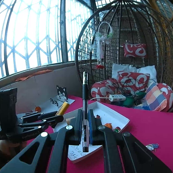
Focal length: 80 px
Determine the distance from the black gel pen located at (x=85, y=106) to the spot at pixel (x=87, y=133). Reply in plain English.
From the black gel pen located at (x=85, y=106) to the spot at pixel (x=87, y=133) it is 40 mm.
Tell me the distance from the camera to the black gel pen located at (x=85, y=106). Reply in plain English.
From the lens, the black gel pen located at (x=85, y=106) is about 121 mm away.
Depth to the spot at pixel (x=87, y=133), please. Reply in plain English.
The estimated depth of the spot at pixel (x=87, y=133) from the camera is 99 mm.
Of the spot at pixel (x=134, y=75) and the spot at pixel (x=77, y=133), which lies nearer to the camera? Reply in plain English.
Between the spot at pixel (x=77, y=133) and the spot at pixel (x=134, y=75), the nearer to the camera turns out to be the spot at pixel (x=77, y=133).
